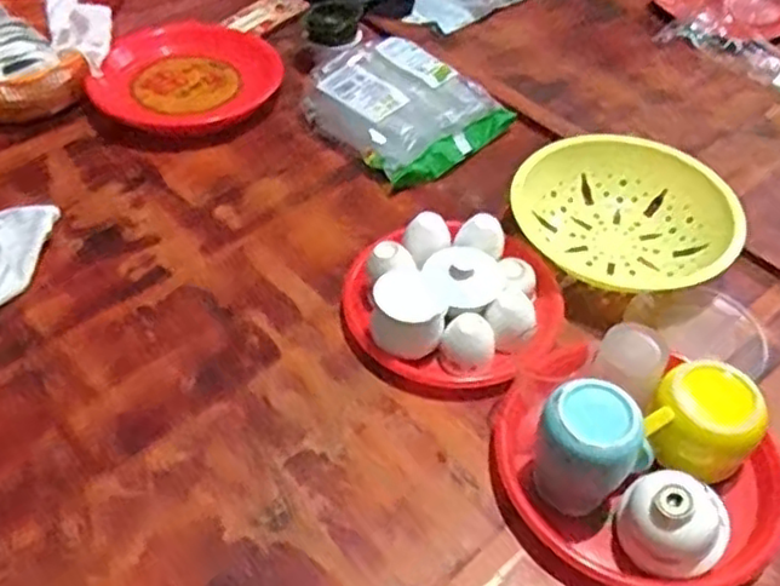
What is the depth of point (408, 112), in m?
1.011
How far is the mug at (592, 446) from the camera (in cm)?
67.2
